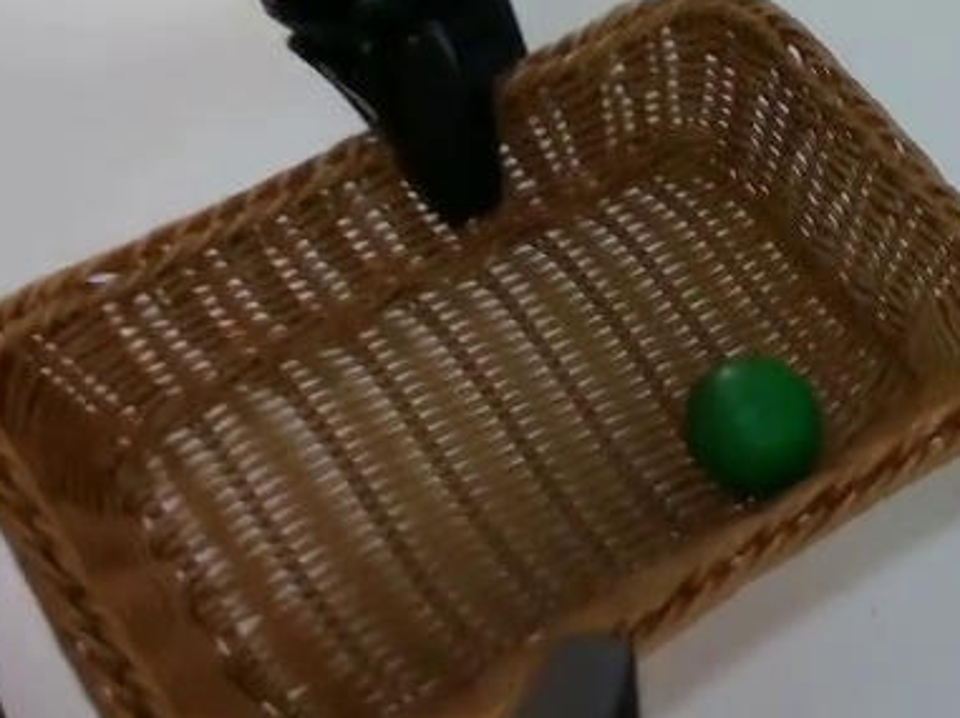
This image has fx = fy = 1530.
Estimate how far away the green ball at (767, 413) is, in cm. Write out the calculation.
Actual size ≈ 4.8 cm
Edges: (708, 473), (802, 379)
Apparent size = √((802 - 708)² + (473 - 379)²) = 133 px
Distance = focal length · actual size / apparent size = 1530 · 4.8 / 133 = 55.2 cm
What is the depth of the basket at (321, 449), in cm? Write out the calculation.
Actual size ≈ 32.7 cm
Edges: (72, 659), (876, 103)
Apparent size = √((876 - 72)² + (659 - 103)²) = 978 px
Distance = focal length · actual size / apparent size = 1530 · 32.7 / 978 = 51.2 cm
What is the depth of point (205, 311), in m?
0.544
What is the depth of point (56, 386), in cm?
51.3
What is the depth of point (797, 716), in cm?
52.5
